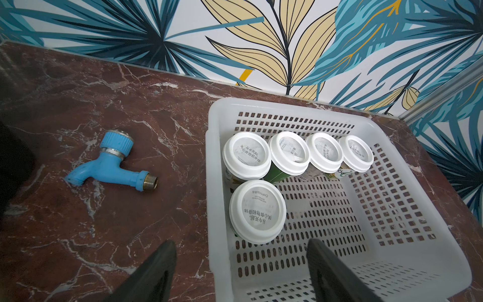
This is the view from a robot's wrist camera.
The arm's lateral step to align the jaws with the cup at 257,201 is 0.8 inches to the right.
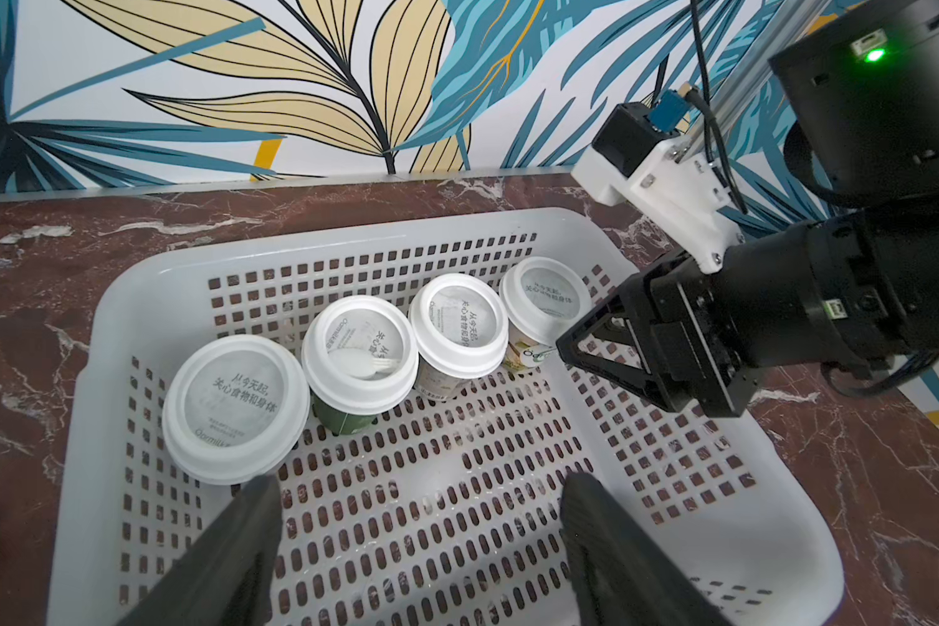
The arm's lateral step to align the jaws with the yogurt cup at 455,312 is 1.0 inches to the right.
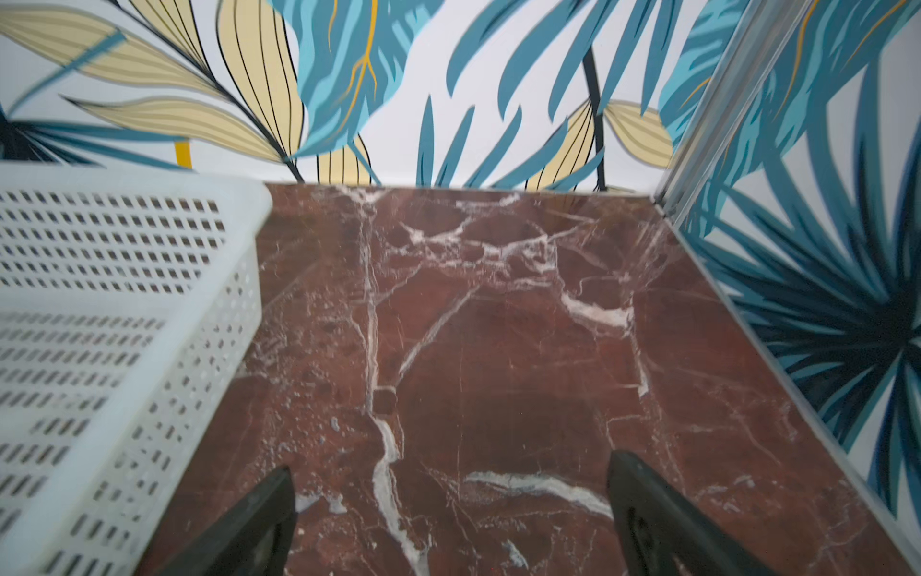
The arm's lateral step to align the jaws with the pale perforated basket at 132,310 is 10.8 inches to the left.
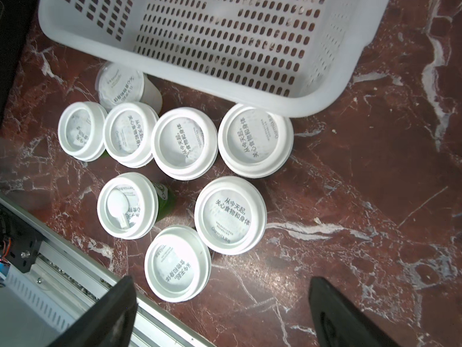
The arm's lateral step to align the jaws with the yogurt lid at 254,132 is 1.2 inches to the right.
